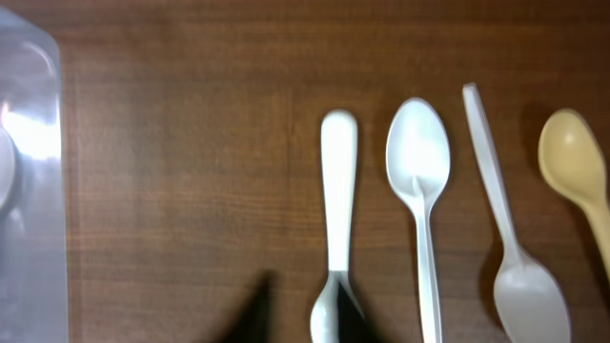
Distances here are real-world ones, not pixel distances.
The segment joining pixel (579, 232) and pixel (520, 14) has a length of 13.7 centimeters.
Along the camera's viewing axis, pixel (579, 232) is 18.5 centimeters out.
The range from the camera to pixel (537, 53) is 18.9 centimeters.
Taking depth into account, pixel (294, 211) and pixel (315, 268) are 3.8 centimeters apart.
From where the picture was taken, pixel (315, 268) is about 19.4 centimeters away.
